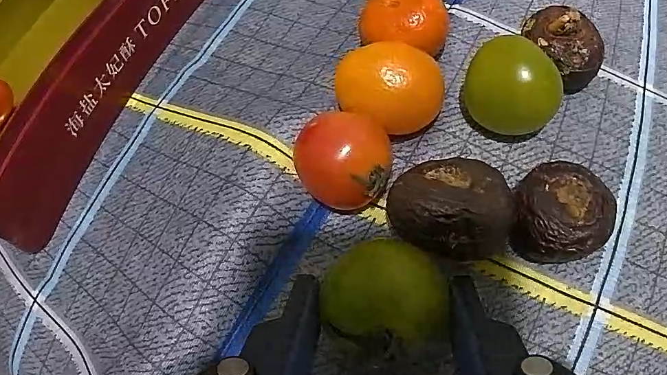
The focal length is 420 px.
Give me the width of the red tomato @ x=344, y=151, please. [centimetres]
3.1 cm.
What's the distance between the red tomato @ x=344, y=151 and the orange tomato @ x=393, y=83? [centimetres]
3.0 cm.
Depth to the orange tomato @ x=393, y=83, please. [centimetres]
13.9 cm.
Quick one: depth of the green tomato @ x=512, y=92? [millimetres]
136 mm.
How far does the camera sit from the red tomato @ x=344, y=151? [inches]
5.1 in.
